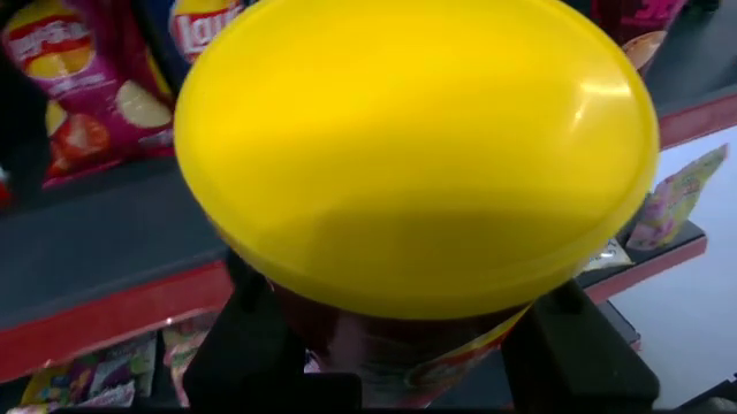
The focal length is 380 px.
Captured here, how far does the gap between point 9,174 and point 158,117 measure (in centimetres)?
18.0

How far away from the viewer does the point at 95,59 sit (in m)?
0.375

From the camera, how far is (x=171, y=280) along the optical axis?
11.89 inches

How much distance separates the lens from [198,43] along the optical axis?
16.48 inches

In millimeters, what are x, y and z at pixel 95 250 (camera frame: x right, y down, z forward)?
(-243, 34, 330)

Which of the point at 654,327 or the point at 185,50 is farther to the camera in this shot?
the point at 654,327

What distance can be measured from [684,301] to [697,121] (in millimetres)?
1179

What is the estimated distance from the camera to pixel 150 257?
1.036 feet

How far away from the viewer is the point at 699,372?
1113 mm

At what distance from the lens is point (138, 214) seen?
361 millimetres

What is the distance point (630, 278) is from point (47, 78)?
99.2cm

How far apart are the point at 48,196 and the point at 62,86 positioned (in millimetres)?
116

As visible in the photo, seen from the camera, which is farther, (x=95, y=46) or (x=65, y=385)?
(x=65, y=385)

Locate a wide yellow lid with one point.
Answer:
(416, 150)

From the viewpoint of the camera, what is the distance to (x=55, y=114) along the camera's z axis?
0.383m

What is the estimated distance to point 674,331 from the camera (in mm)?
1204

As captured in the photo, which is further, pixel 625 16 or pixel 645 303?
pixel 645 303

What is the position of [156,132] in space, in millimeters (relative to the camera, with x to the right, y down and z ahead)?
(-233, -87, 409)
